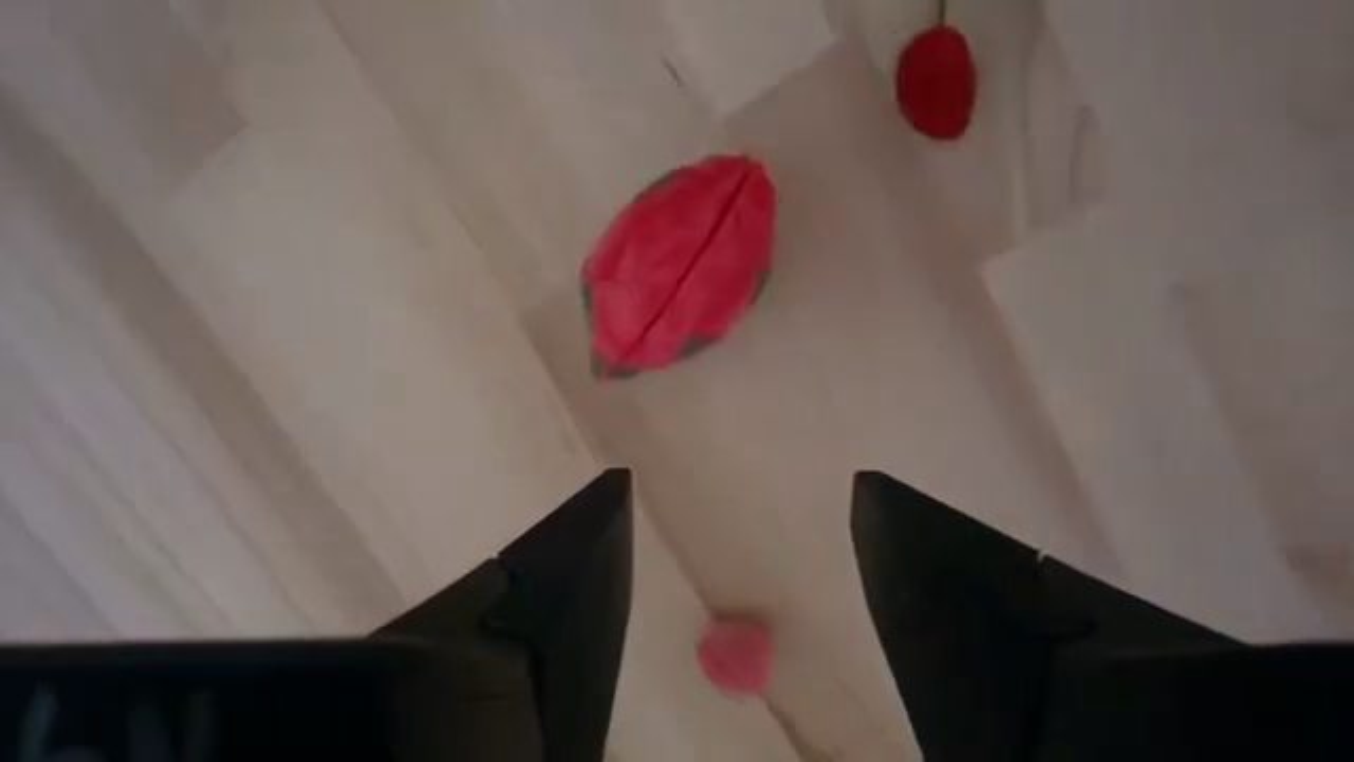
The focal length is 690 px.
The width of the big red round toy fruit is 5 cm.
